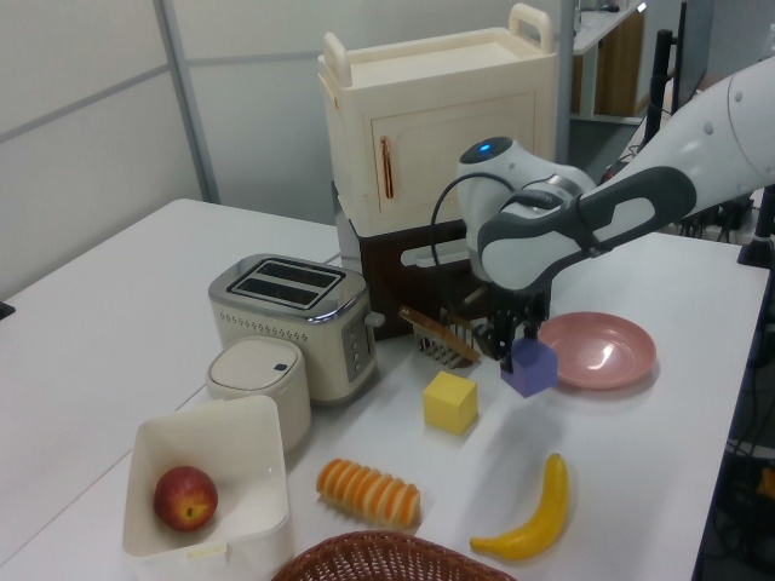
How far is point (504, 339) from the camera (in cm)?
105.1
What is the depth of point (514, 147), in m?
0.885
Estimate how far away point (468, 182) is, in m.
0.896
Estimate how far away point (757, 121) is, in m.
0.637
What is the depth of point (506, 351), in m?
1.058
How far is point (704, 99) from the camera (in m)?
0.686
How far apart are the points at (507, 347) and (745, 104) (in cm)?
49.9
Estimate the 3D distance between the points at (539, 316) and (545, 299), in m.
0.031
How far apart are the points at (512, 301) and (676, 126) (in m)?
0.360
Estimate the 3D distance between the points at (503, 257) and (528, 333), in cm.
31.9
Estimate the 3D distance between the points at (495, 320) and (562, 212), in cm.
29.3
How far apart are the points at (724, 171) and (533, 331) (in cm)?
46.2
